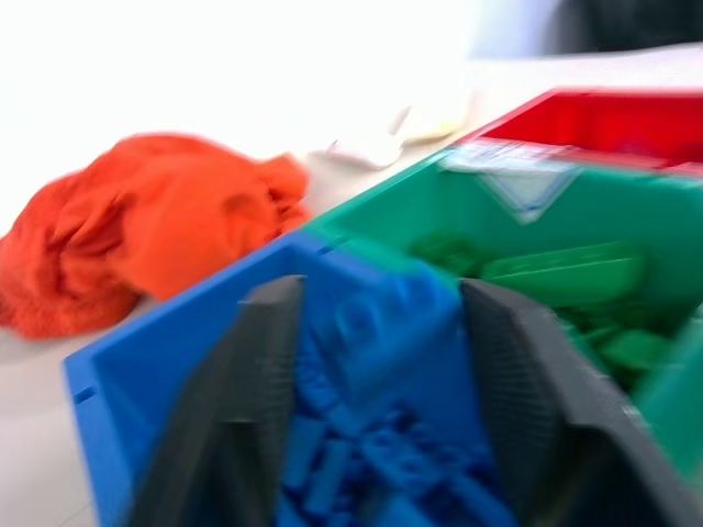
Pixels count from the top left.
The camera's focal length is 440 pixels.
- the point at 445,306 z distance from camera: 10.3 centimeters.
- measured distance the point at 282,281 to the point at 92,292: 33.0 centimeters.
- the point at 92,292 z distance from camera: 35.8 centimeters.
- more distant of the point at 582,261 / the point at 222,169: The point at 222,169.
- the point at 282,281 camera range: 9.5 centimeters.
